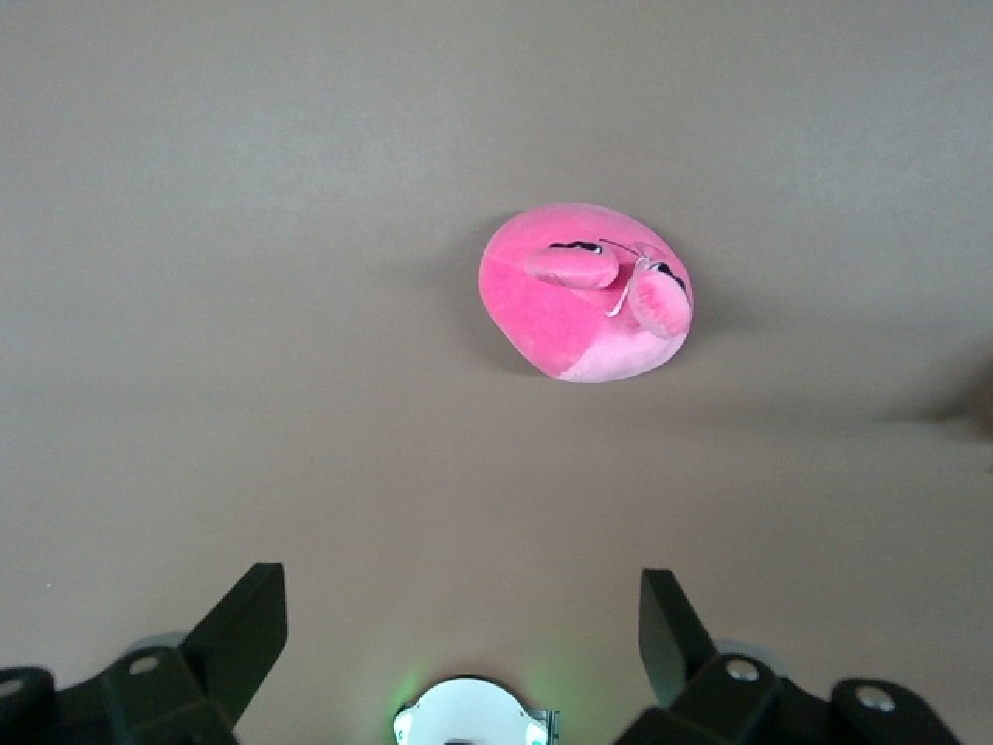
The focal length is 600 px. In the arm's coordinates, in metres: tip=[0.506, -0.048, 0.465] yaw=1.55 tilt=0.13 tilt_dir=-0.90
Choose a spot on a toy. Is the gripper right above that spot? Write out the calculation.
Toy: at (587, 292)
Spot straight below the gripper: (536, 364)
Error right in the picture ≈ 0.044 m
Error up in the picture ≈ 0.075 m
Picture right, in the arm's axes = (cos(yaw), sin(yaw)) = (cos(1.55), sin(1.55)) = (0.021, 1.000)
Picture up, in the arm's axes = (-sin(yaw), cos(yaw)) = (-1.000, 0.021)
Move = error right × picture right + error up × picture up = 0.044 × (0.021, 1.000) + 0.075 × (-1.000, 0.021) = (-0.074, 0.046) m
Target = tip + move = (0.506, -0.048) + (-0.074, 0.046) = (0.432, -0.002) m
Distance to move = √((-0.074)² + 0.046²) = 0.087 m
Lined up (within 0.02 m)? 0.087 ≥ 0.02, so no
